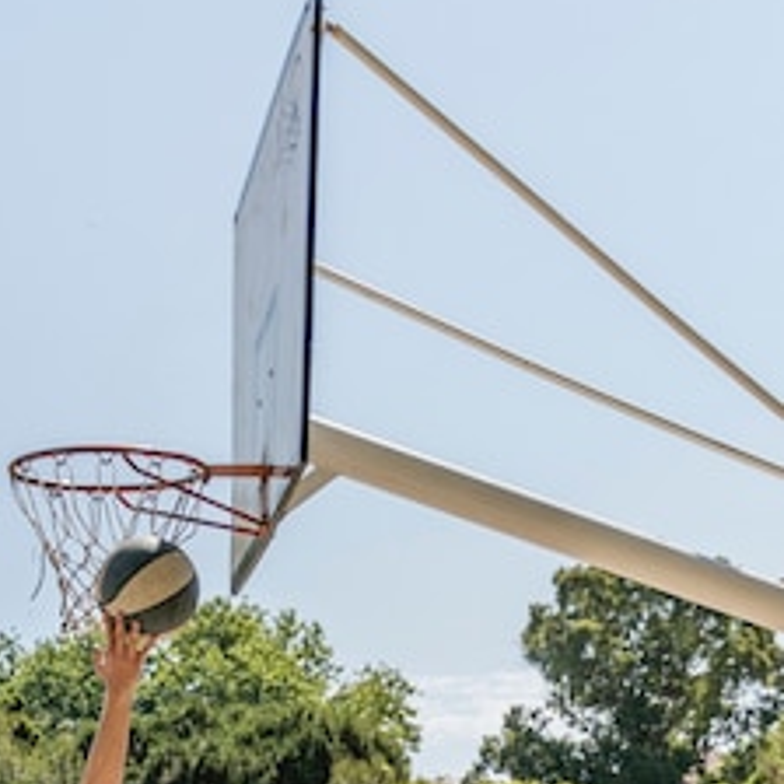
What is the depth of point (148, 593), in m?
8.070
